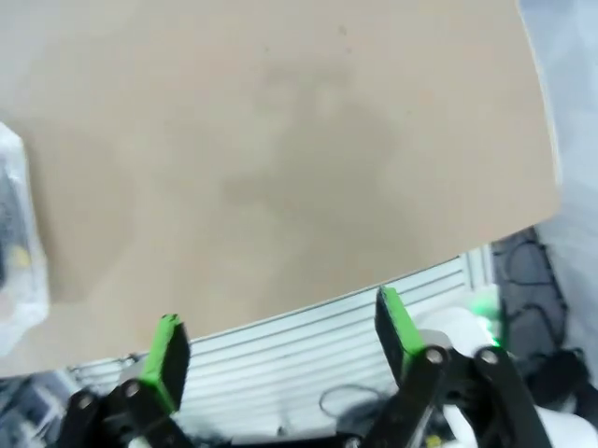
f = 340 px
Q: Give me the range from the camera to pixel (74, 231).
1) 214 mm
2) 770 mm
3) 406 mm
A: 3)
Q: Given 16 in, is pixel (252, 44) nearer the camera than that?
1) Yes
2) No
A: 1)
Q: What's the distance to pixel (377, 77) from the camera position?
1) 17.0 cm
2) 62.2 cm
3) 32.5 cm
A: 3)
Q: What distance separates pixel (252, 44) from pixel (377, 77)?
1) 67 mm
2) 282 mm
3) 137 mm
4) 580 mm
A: 3)
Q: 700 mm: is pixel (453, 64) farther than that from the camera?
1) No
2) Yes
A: 1)
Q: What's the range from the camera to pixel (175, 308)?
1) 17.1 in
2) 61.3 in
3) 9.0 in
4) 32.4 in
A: 1)
